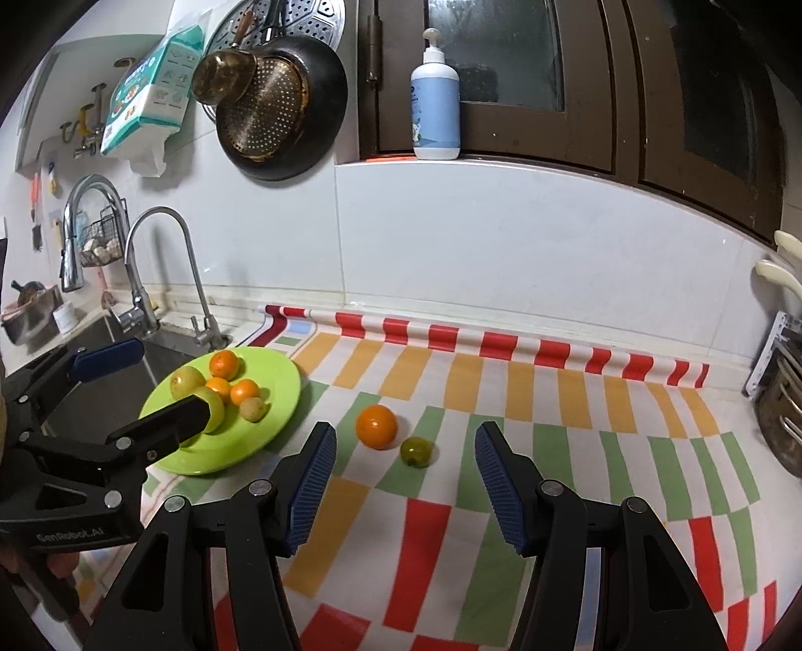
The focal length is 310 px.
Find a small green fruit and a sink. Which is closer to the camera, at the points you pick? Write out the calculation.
Small green fruit: at (417, 451), depth: about 25.3 cm
Sink: at (165, 356), depth: about 45.5 cm
Compare the depths: 25.3 < 45.5
Closer: small green fruit
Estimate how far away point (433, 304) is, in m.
0.42
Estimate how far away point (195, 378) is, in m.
0.30
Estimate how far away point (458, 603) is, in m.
0.15
